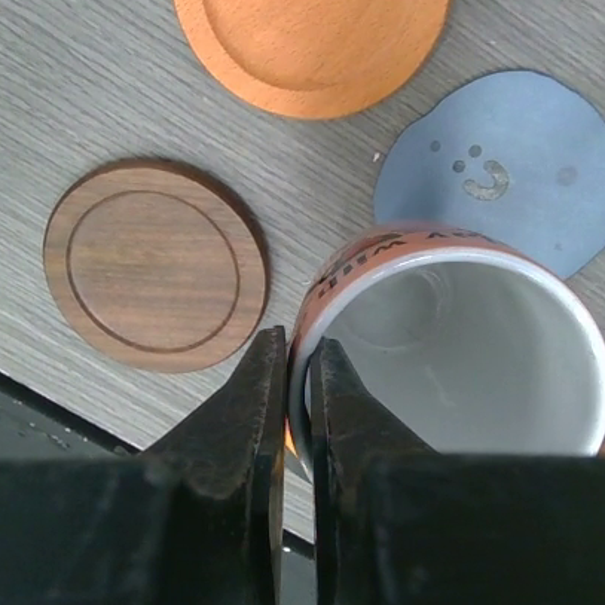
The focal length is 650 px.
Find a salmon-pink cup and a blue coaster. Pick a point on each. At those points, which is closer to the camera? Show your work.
Salmon-pink cup: pixel (467, 333), depth ≈ 18.4 cm
Blue coaster: pixel (506, 167), depth ≈ 22.6 cm
Depths: 18.4 < 22.6
Closer: salmon-pink cup
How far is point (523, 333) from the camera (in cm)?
15.4
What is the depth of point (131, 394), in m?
0.283
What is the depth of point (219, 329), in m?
0.258
